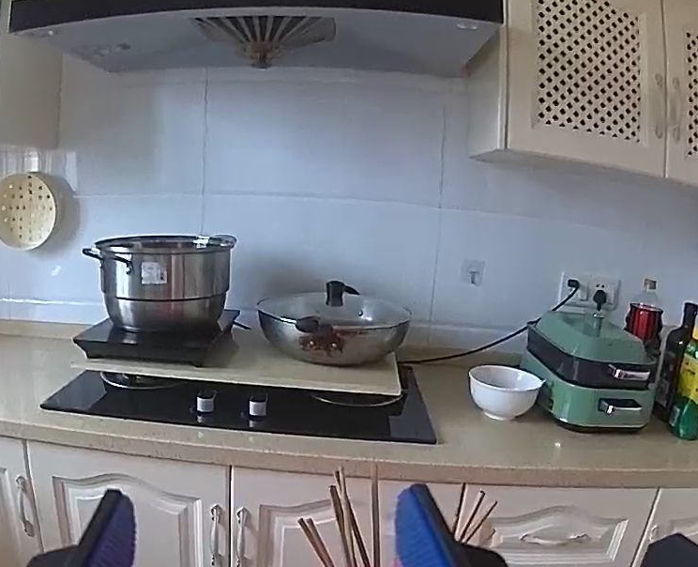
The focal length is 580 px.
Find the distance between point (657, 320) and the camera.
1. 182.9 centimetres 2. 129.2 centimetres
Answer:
2. 129.2 centimetres
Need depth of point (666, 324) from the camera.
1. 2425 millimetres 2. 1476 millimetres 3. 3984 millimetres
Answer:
2. 1476 millimetres
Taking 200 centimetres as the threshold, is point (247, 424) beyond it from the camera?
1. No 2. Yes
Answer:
1. No
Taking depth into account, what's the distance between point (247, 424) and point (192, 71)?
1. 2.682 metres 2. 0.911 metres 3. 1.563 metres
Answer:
2. 0.911 metres
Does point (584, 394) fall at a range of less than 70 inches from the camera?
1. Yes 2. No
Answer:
1. Yes
